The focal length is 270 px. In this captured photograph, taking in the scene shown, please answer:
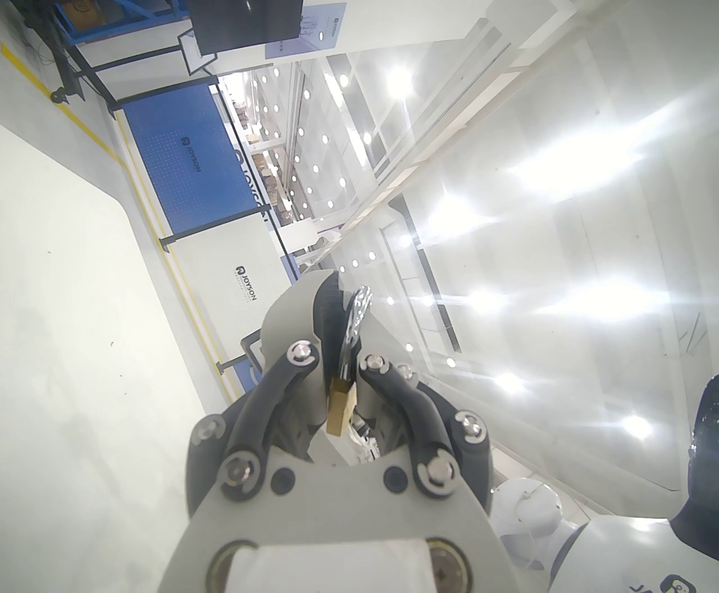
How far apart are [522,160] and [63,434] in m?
5.395

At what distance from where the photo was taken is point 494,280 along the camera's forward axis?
16.343 ft

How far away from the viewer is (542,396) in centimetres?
476.5

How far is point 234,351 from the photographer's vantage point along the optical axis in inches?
114.72

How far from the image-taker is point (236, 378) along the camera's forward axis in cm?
293.4

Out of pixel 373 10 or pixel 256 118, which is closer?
pixel 373 10

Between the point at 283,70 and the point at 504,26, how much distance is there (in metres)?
4.820

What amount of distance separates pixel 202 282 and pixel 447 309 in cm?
502.2

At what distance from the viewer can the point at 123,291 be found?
0.424m

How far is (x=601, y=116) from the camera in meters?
3.214

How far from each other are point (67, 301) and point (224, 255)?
280.1cm

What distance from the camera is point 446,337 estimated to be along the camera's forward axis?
6.308 metres

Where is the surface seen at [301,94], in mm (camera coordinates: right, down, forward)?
(-1117, -4831, 6230)

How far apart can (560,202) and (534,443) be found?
4.498m

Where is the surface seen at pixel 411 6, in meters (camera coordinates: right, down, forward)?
(0.734, -3.397, 2.897)

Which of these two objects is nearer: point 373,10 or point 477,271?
point 373,10

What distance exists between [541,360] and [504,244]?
7.032 feet

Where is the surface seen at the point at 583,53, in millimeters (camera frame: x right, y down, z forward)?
(3121, -3224, 3138)

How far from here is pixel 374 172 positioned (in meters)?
6.234

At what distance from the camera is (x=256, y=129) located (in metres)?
7.134

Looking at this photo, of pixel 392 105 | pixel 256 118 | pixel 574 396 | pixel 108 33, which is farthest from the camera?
pixel 256 118

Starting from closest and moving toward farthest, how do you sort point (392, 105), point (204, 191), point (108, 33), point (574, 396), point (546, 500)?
point (546, 500)
point (108, 33)
point (204, 191)
point (574, 396)
point (392, 105)

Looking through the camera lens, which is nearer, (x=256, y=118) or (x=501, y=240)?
(x=501, y=240)
